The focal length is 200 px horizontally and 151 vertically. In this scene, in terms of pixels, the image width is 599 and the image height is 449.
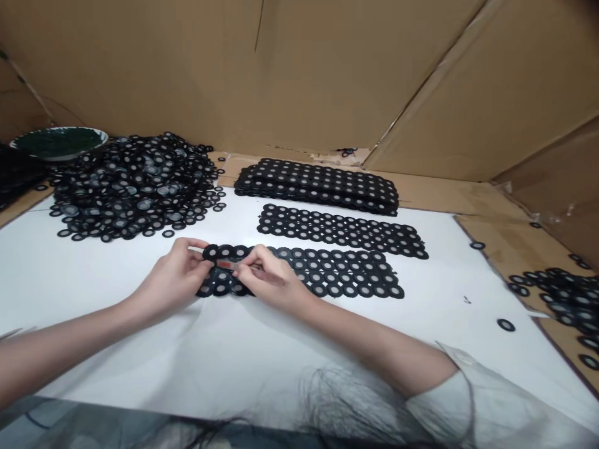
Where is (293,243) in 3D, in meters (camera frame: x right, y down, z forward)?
(-0.013, 0.042, 0.335)

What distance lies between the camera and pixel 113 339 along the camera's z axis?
0.138 meters

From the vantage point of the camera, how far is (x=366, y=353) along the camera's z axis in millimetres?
209

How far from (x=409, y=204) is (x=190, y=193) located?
474 millimetres

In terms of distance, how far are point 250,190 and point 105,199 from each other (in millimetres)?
245

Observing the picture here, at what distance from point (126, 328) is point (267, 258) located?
6.18 inches

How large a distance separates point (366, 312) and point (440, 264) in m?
0.188

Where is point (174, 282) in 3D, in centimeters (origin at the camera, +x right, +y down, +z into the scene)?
(-12.4, 7.8, 17.5)

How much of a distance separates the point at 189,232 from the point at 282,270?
0.183 meters

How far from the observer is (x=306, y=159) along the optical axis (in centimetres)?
53.0

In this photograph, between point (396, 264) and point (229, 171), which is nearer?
point (396, 264)

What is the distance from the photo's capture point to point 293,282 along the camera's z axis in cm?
23.1

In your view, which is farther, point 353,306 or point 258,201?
point 258,201

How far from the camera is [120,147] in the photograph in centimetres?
30.5

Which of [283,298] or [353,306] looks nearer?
[283,298]

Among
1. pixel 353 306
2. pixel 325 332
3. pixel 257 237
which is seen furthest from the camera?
pixel 257 237

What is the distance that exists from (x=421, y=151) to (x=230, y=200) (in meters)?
0.465

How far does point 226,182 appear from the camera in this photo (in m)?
0.409

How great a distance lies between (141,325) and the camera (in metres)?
0.151

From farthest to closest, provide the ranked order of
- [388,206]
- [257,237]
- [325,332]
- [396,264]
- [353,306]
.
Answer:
1. [388,206]
2. [396,264]
3. [257,237]
4. [353,306]
5. [325,332]

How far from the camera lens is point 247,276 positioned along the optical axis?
0.751 feet

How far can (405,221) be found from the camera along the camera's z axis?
0.452 meters

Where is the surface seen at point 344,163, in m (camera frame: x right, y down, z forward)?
(0.115, -0.218, 0.576)
